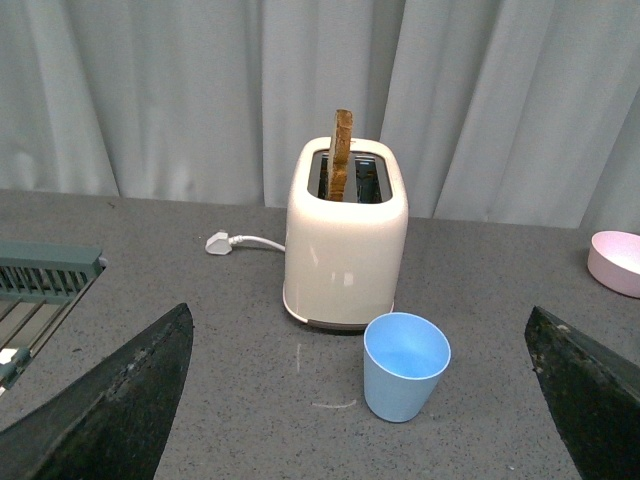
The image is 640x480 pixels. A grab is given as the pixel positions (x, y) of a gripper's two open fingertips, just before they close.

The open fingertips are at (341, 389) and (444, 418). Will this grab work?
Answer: No

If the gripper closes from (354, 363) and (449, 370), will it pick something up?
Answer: Yes

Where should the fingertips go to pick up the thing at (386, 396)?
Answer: [[356, 351], [449, 380]]

